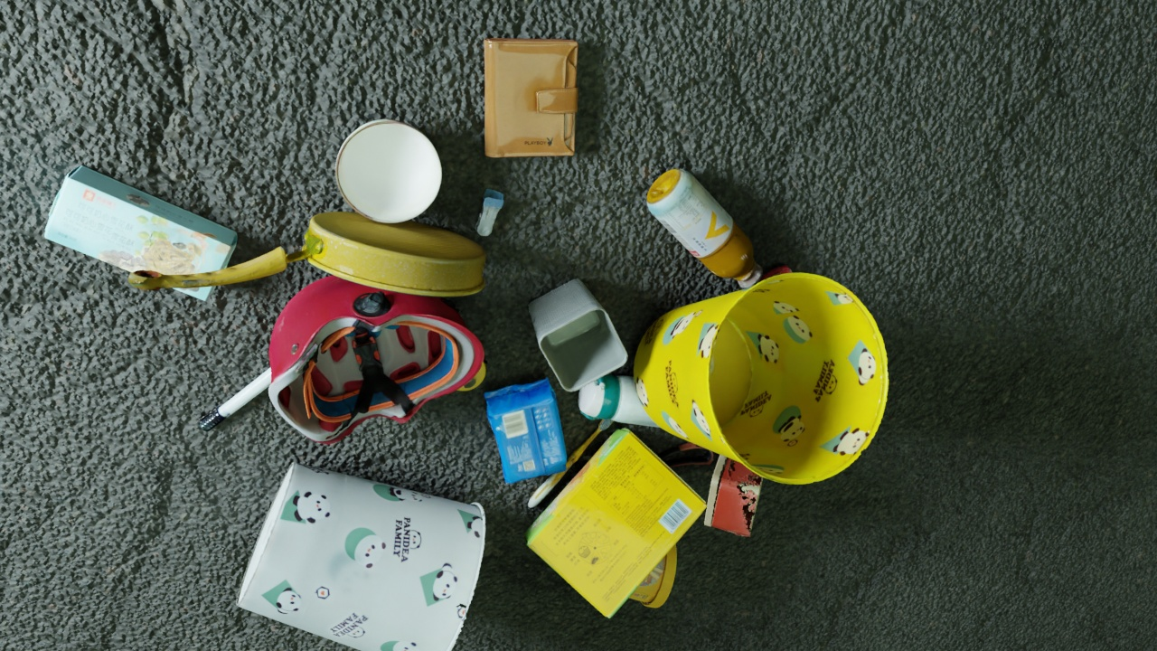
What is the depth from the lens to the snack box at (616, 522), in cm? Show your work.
Opposite edges: (677, 473), (571, 587)
Real span parallel to the image plane ≈ 21.6 cm
Span in pixels = sqrt((677 - 571)^2 + (587 - 473)^2) = 156 px
Focal length ≈ 830 px
Depth = focal length * real span / span in pixels = 830 * 21.6 / 156 = 114.9 cm
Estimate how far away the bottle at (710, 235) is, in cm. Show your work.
Opposite edges: (657, 177), (756, 282)
Real span parallel to the image plane ≈ 18.3 cm
Span in pixels = sqrt((756 - 657)^2 + (282 - 177)^2) = 144 px
Depth = focal length * real span / span in pixels = 830 * 18.3 / 144 = 105.5 cm
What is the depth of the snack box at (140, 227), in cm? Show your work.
Opposite edges: (54, 196), (224, 267)
Real span parallel to the image plane ≈ 20.0 cm
Span in pixels = sqrt((224 - 54)^2 + (267 - 196)^2) = 184 px
Depth = focal length * real span / span in pixels = 830 * 20.0 / 184 = 90.2 cm
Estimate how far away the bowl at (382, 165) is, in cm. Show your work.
Opposite edges: (335, 171), (442, 171)
Real span parallel to the image plane ≈ 12.0 cm
Span in pixels = 442 - 335 = 107 px
Depth = focal length * real span / span in pixels = 830 * 12.0 / 107 = 93.1 cm
